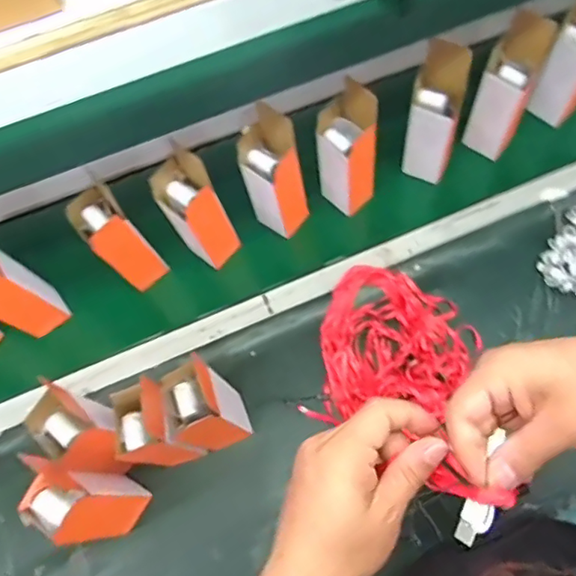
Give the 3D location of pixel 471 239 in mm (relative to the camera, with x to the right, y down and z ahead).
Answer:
(292, -78, 844)

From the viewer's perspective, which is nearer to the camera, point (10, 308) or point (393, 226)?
point (10, 308)

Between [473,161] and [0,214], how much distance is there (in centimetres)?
78.7

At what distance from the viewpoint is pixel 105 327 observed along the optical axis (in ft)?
3.407

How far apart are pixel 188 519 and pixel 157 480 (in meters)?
0.068

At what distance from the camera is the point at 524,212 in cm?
85.5

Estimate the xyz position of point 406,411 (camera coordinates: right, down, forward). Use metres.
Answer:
(0.076, 0.079, 0.348)

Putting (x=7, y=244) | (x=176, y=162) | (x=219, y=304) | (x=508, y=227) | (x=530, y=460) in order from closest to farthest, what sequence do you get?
(x=530, y=460) < (x=176, y=162) < (x=508, y=227) < (x=7, y=244) < (x=219, y=304)

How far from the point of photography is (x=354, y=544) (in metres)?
0.327

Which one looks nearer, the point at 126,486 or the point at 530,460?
the point at 530,460

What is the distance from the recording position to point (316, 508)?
33.6cm

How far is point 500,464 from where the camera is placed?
1.050 feet

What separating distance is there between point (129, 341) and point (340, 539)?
0.797 metres

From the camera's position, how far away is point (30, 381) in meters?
1.034

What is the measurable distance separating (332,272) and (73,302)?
47.6cm

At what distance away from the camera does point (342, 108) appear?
74.8 centimetres

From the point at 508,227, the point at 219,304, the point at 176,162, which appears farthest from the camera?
the point at 219,304

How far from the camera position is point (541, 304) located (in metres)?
0.792

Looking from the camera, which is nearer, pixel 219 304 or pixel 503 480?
pixel 503 480

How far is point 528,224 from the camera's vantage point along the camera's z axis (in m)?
0.845

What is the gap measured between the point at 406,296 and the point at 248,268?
12.38 inches

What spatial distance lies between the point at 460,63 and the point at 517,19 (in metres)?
0.130

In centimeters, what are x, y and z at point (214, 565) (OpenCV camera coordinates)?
(-9.6, 37.1, 75.9)
